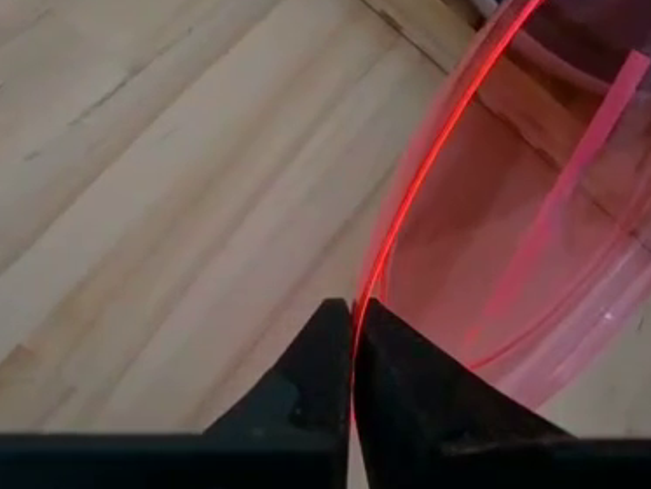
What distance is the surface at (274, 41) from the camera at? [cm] About 27 centimeters.
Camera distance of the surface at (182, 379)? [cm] About 21 centimeters.
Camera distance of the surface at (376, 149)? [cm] About 27 centimeters.
